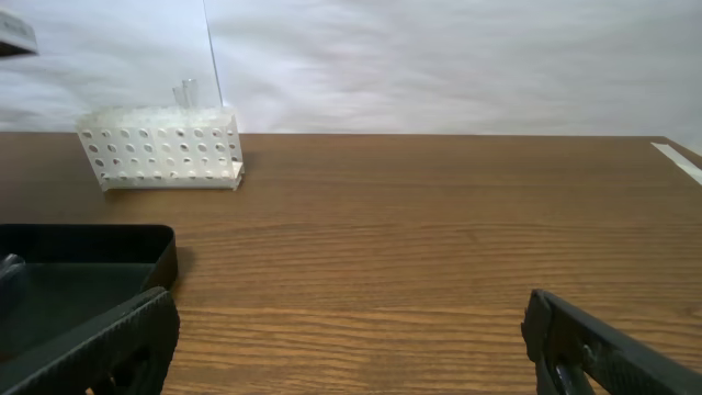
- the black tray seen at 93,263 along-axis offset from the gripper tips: 20.0 centimetres
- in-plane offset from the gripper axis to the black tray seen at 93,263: Left 25.4 centimetres and down 14.5 centimetres
